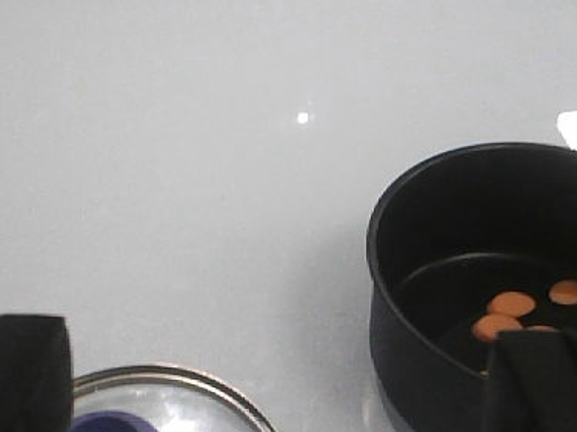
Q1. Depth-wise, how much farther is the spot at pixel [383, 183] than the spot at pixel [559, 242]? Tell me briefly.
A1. Roughly 86 mm farther from the camera.

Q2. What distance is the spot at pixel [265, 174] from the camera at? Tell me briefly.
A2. 537 mm.

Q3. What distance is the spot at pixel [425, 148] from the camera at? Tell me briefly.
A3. 556 mm from the camera.

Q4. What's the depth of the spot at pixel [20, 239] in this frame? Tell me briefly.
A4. 496 mm.

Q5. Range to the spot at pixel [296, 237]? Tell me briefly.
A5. Roughly 489 mm from the viewpoint.

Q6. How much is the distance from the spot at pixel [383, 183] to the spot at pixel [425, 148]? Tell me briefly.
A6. ~53 mm

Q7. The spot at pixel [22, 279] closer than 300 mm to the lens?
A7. no

